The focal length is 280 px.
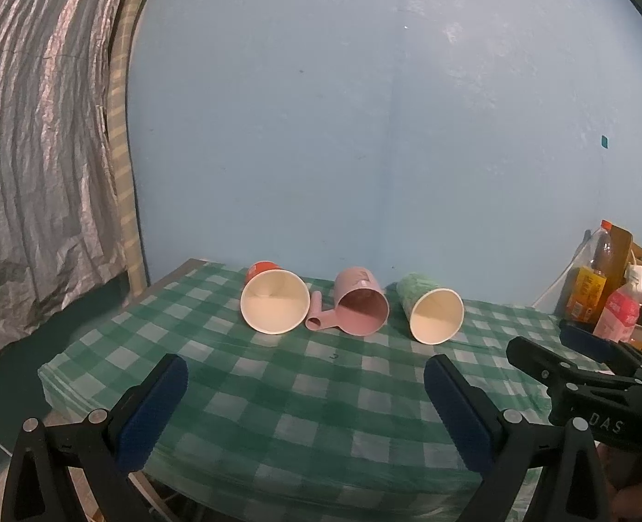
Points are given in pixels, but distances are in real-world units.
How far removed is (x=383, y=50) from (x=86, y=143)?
1.930 ft

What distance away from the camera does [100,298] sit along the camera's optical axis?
513 millimetres

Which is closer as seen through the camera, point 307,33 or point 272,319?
point 272,319

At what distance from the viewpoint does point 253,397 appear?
247 millimetres

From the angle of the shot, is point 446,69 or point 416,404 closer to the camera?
point 416,404

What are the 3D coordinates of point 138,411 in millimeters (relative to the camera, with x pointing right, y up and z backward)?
(-53, -43, -62)

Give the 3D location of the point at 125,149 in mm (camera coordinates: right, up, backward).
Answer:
(-388, 231, -441)

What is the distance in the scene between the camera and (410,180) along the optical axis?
1.576 feet

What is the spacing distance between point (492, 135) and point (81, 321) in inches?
36.73

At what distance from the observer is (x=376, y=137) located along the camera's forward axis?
0.460 metres

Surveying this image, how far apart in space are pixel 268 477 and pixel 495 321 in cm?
49.7

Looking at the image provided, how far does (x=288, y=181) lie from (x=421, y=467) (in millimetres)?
469

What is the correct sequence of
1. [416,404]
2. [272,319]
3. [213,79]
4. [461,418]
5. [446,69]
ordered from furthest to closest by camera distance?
[213,79], [446,69], [272,319], [416,404], [461,418]

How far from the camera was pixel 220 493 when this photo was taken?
0.496ft

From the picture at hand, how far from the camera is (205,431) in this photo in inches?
7.74

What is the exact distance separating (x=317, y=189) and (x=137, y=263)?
0.385m

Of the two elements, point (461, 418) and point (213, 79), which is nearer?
point (461, 418)

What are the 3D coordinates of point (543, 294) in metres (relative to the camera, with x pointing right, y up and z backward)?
(0.535, -0.073, -0.524)

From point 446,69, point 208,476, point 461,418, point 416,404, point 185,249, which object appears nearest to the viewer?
point 461,418

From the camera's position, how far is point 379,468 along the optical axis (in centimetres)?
18.8

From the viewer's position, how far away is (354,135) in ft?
1.513

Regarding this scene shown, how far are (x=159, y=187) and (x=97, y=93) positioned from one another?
0.266 metres

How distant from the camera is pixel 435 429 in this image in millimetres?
231
